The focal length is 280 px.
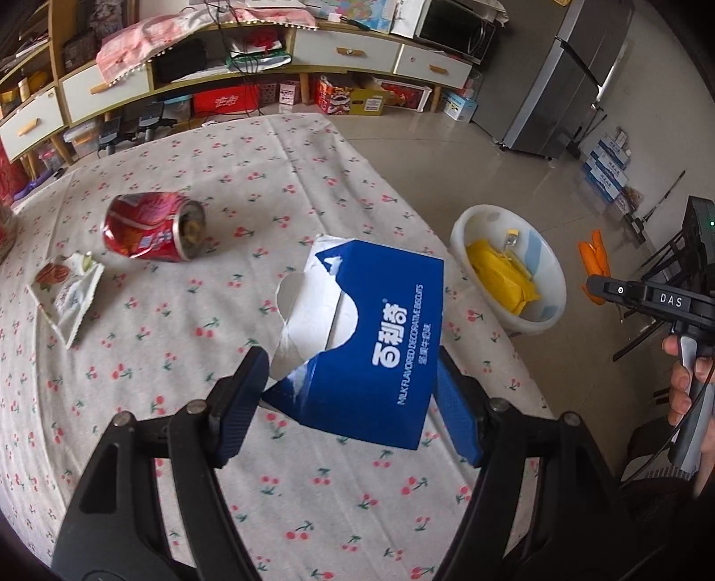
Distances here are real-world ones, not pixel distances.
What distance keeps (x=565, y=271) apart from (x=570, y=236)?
0.33 metres

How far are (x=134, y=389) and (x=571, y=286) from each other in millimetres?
1215

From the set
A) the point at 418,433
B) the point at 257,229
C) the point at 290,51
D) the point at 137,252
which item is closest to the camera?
the point at 418,433

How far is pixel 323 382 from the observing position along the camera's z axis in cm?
10.0

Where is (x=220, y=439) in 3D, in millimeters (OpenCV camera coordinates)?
(-36, 46, 64)

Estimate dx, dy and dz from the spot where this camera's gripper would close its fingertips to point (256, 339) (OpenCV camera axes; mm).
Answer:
(-61, 5, 48)

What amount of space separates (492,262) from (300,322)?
284 mm

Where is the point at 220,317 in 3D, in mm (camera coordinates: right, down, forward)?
(-90, 26, 182)

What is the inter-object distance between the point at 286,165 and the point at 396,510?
328mm

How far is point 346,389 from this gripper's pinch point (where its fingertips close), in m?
0.03

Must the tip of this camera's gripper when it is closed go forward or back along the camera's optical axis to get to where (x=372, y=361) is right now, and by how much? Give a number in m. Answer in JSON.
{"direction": "back", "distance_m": 0.026}

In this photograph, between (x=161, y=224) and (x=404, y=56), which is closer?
(x=161, y=224)

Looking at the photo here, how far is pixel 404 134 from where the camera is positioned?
3.475ft

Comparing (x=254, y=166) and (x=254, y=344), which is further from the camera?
(x=254, y=166)

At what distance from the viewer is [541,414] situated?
0.18 metres

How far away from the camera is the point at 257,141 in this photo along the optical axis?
0.968 ft

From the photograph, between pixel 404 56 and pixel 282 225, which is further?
pixel 404 56

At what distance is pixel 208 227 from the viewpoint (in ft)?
0.72

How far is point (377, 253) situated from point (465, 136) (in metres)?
1.50

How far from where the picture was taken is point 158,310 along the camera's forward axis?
17.2 cm

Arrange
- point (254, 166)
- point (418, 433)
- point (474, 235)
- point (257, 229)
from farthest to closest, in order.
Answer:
1. point (474, 235)
2. point (254, 166)
3. point (257, 229)
4. point (418, 433)

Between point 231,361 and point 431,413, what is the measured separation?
14.2 cm

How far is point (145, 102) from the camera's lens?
67.5 cm

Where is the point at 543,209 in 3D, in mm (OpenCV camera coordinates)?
(943, -340, 1037)

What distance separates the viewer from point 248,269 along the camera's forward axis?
206mm

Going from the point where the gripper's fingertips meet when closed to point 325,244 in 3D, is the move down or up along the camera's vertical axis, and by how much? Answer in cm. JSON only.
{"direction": "up", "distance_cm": 5.3}

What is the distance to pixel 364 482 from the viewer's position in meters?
0.14
